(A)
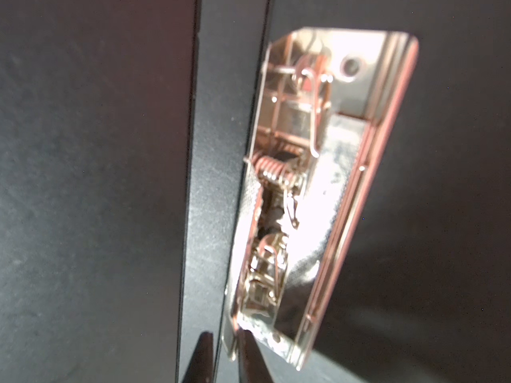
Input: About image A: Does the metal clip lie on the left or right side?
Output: right
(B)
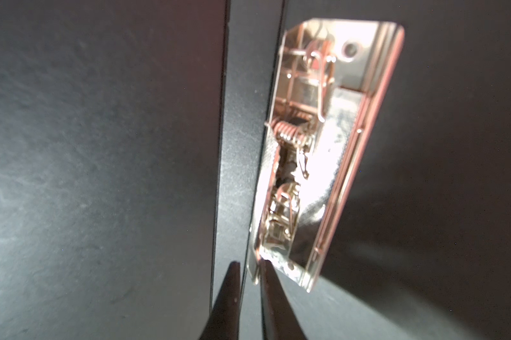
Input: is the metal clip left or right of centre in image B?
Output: right
